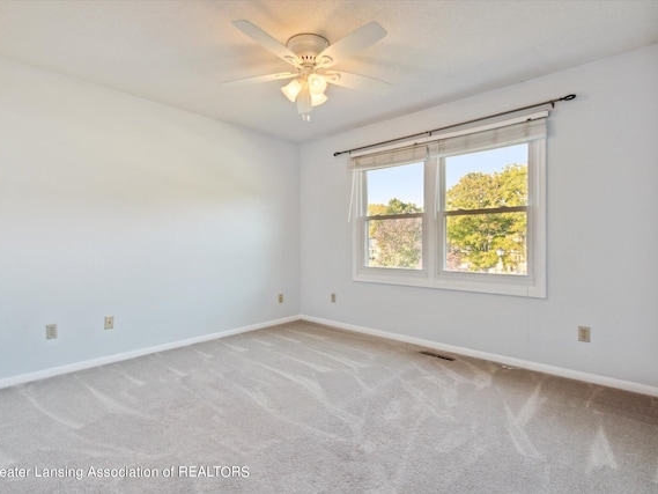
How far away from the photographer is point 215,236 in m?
3.90

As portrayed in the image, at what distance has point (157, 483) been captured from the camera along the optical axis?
1.56 meters

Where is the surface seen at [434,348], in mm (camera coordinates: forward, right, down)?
(3559, 1049, 1020)

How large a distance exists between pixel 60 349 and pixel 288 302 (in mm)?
2530

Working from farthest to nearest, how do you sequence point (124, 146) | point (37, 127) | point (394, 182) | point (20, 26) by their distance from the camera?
point (394, 182)
point (124, 146)
point (37, 127)
point (20, 26)

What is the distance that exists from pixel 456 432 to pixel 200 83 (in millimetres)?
3182

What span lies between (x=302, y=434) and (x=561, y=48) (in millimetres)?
3066

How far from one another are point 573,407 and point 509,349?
0.83m

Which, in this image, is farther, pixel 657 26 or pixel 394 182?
pixel 394 182

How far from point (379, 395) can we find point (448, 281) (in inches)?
58.2

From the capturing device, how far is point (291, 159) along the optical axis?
4770 mm

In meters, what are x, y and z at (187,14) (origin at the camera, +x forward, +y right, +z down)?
(2.04, -0.83, -1.37)

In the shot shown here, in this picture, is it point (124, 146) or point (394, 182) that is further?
point (394, 182)

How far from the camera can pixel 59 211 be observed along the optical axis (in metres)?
2.81

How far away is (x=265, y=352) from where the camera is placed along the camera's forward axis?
3398 mm

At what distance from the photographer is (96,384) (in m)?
2.59

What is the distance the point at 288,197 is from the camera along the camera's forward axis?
15.5 feet

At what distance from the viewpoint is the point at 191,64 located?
8.57ft

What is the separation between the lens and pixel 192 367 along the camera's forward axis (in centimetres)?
298

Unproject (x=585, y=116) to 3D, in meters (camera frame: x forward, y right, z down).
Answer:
(2.75, 1.95, -1.00)

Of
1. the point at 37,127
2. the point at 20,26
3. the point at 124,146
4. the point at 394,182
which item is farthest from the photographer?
the point at 394,182

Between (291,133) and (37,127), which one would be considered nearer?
(37,127)

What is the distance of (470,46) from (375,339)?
283 centimetres
